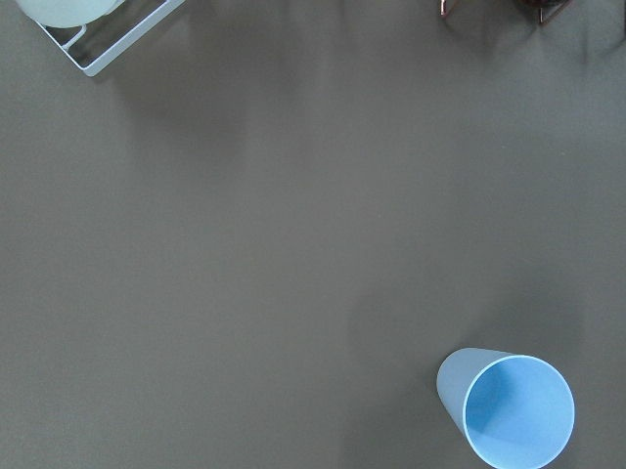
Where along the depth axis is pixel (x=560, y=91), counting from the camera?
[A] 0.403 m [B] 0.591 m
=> A
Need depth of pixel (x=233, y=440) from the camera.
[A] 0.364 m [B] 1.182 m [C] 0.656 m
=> A
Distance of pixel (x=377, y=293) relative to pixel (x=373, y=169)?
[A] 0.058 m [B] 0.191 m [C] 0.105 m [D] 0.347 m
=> C
